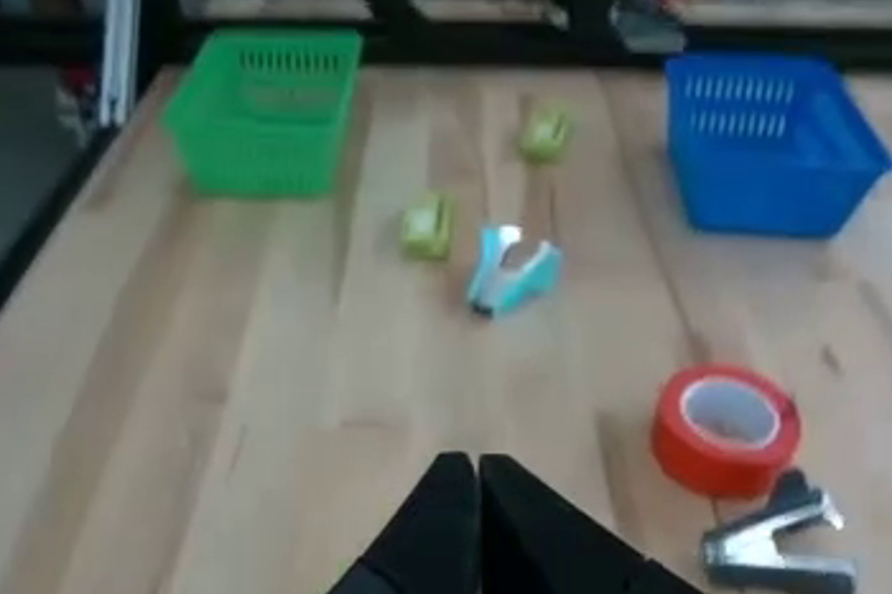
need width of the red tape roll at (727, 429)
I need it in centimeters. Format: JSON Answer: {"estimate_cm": 6.1}
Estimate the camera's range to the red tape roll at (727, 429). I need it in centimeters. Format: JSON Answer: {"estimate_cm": 36.6}
